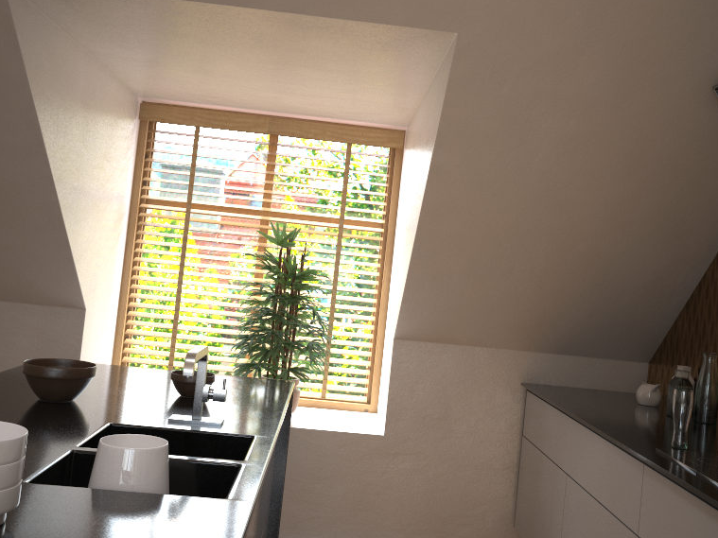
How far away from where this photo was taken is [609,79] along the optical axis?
9.18 ft

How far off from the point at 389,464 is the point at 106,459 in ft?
8.08

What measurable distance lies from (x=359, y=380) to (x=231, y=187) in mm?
1260

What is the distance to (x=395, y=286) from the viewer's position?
4.21m

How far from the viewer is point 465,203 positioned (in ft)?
10.8

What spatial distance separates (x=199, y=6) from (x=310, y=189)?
80.5 inches

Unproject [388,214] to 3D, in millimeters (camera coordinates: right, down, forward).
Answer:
(165, -308, 4682)

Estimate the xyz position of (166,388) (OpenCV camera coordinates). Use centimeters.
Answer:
(-66, 41, 295)

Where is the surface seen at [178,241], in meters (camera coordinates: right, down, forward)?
(-1.00, -0.15, 4.67)

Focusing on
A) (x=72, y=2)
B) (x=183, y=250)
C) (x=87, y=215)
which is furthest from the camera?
(x=183, y=250)

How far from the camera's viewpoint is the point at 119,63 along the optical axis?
12.2 feet

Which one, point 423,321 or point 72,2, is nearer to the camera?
point 72,2

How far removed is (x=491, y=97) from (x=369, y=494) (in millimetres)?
2068

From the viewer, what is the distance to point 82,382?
2.51 m

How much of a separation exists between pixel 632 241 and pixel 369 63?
130cm

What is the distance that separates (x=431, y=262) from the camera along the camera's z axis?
3586 mm

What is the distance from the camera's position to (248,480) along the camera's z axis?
1829 millimetres

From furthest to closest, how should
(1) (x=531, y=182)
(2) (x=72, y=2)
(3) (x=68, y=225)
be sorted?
(3) (x=68, y=225) > (1) (x=531, y=182) > (2) (x=72, y=2)

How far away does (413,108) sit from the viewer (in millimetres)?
4003

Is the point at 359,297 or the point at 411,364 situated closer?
the point at 411,364

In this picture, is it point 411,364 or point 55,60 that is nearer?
point 55,60

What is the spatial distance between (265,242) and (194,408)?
2.34m

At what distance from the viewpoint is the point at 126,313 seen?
462cm
